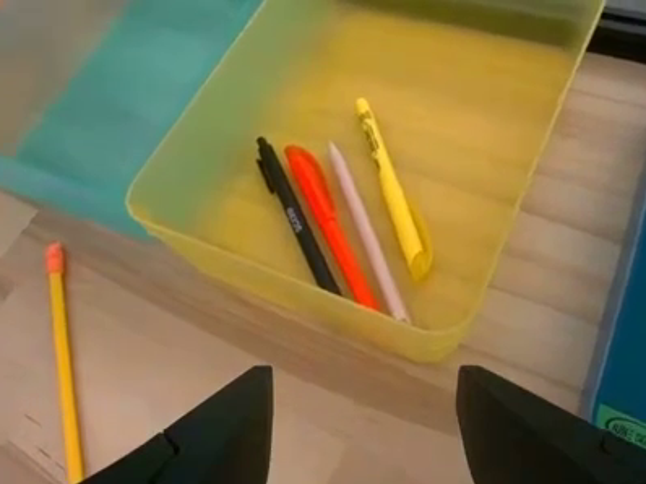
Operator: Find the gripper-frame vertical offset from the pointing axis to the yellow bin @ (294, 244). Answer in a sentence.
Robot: The up/down move of the end effector in its own frame that lines it up with the yellow bin @ (294, 244) is 3.0 centimetres down.
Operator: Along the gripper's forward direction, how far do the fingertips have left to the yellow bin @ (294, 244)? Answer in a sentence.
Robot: The along-axis distance from the fingertips to the yellow bin @ (294, 244) works out to 21.8 centimetres.
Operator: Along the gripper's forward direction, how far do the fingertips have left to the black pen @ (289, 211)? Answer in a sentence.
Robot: The along-axis distance from the fingertips to the black pen @ (289, 211) works out to 22.5 centimetres.
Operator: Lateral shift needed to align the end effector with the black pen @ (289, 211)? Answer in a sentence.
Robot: Laterally, the black pen @ (289, 211) lies away from the gripper tips by 3.4 centimetres left.
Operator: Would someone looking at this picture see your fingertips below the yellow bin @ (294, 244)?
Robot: Yep.
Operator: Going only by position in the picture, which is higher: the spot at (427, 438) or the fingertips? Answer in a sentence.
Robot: The fingertips are higher in the picture.
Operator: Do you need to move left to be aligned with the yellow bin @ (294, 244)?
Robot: yep
